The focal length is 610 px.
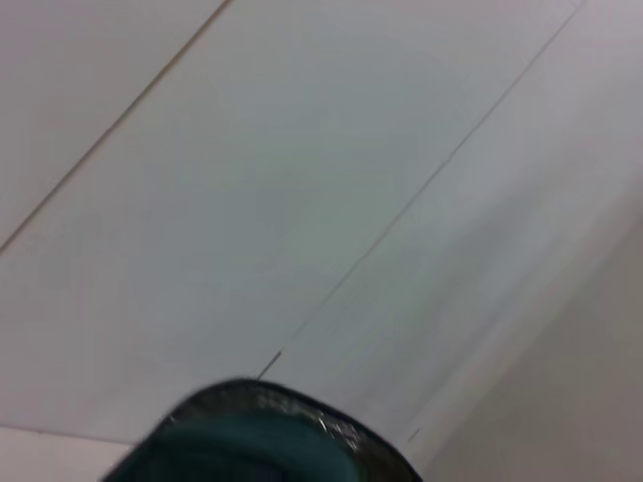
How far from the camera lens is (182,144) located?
0.43 m

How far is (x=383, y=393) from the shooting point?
102.4 centimetres

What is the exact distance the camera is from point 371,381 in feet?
3.14

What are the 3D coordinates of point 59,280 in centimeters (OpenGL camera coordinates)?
(-17.9, -2.6, -43.4)

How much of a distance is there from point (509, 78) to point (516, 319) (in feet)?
2.49

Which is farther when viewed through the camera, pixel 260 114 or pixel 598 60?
pixel 598 60

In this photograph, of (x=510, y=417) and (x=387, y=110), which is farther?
(x=510, y=417)

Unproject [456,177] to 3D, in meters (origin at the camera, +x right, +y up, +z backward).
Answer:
(0.170, 0.080, -0.733)

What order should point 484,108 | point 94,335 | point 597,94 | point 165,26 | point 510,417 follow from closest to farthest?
point 165,26 → point 94,335 → point 484,108 → point 597,94 → point 510,417

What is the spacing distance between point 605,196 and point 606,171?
107mm

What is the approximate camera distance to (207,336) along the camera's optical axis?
0.59m

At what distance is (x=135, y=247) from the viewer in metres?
0.46

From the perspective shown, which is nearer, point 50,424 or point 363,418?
point 50,424

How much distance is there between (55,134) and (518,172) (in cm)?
64.9

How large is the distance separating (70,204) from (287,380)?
428 millimetres

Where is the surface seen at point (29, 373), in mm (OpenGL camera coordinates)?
(-215, -98, -468)

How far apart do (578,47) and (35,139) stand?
62.7 centimetres

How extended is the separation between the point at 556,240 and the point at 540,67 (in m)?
0.54

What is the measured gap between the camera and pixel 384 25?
19.28 inches

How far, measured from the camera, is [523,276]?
1.17m

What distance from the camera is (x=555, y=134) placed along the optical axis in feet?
2.79

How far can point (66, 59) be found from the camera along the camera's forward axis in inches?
13.61

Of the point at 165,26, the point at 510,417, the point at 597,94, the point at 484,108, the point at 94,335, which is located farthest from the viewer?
the point at 510,417
